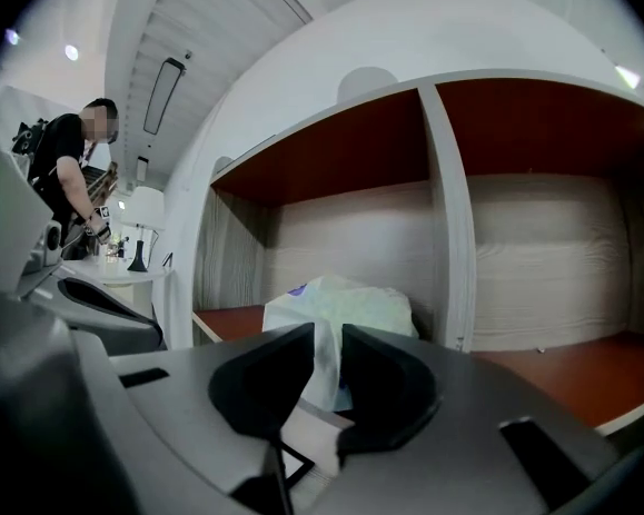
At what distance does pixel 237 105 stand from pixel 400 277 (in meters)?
1.14

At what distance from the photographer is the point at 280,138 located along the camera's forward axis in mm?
136

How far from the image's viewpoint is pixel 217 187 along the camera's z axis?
24.5cm

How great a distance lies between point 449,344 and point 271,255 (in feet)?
1.01

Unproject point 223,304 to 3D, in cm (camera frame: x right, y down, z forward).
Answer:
(-16.9, 8.1, 26.5)

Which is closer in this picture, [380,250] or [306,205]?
[380,250]

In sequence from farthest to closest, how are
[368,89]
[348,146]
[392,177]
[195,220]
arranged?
[195,220]
[368,89]
[392,177]
[348,146]

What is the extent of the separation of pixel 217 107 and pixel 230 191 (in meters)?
1.72

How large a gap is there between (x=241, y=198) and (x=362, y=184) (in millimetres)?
218

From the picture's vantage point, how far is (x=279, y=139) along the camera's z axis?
13.7 centimetres

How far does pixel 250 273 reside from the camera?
0.31 meters

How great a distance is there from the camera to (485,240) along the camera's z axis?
137 millimetres

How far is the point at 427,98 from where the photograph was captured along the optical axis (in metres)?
0.06

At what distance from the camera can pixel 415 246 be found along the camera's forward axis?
18.3cm

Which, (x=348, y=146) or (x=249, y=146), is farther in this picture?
(x=249, y=146)

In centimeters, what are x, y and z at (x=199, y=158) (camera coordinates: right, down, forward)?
(-84.4, -65.1, 89.8)

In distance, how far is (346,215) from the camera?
23.9 cm

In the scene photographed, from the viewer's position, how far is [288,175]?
8.03 inches

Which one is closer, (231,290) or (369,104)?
(369,104)

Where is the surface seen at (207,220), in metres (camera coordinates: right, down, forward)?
(-0.185, -0.056, 0.240)

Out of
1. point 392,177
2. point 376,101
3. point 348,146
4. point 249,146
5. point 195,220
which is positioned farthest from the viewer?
point 195,220

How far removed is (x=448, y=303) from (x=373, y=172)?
0.567 feet

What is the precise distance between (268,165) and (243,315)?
221 mm
